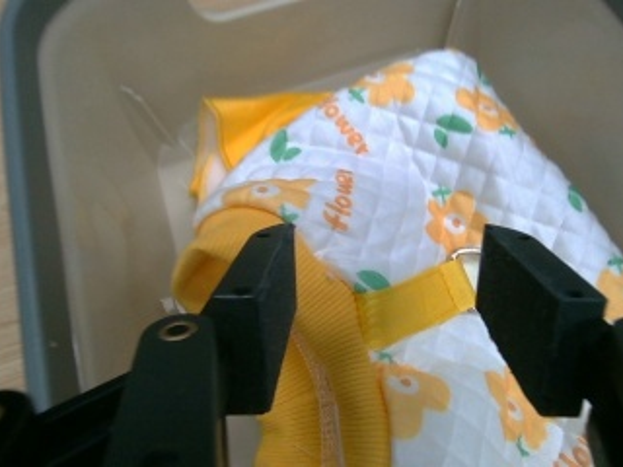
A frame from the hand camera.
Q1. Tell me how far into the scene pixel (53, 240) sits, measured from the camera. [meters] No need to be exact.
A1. 0.11 meters

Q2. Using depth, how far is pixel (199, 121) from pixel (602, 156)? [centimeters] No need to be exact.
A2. 18 centimeters

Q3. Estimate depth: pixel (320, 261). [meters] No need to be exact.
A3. 0.14 meters

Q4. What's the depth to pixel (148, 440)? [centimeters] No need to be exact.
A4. 5 centimeters

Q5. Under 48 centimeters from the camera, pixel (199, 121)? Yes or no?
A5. yes

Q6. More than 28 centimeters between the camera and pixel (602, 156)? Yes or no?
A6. no

